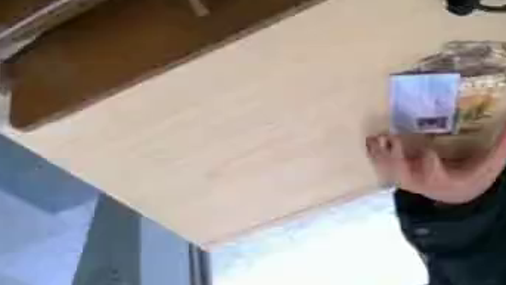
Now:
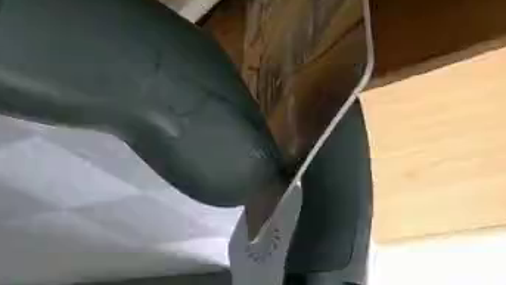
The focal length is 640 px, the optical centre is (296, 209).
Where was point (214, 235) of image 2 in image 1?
out of view
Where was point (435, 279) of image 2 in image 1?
out of view
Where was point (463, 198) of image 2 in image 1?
[262, 190]
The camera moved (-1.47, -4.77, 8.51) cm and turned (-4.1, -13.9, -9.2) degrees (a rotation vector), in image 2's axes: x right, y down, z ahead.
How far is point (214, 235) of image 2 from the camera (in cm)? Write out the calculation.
Match in image 1: out of view, so can't triangulate
Depth by eye ≈ 303.8 cm
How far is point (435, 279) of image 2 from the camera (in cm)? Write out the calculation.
Match in image 1: out of view, so can't triangulate
Depth by eye ≈ 340.1 cm
